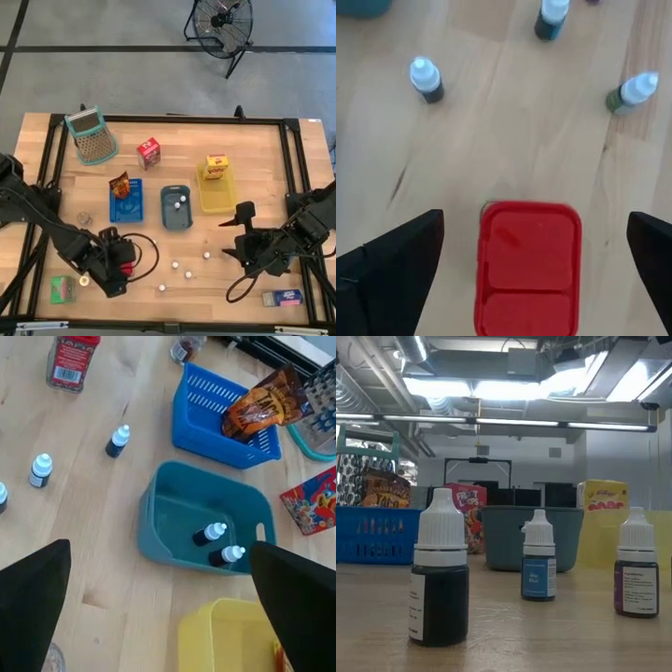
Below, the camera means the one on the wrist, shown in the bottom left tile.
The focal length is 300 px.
Q1. Verify: TCP axis passes within 2 inches of the blue tray near (197, 400). Answer in JSON.
A1. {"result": false}

Q2. Verify: TCP axis passes within 1.3 inches of the grey-blue tray near (155, 537). Answer in JSON.
A2. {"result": false}

Q3. The brown packet near (262, 400), left or right of the fingertips, and how much? Give it in inches. Answer in JSON. Count right as positive.
A3. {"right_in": 6.6}

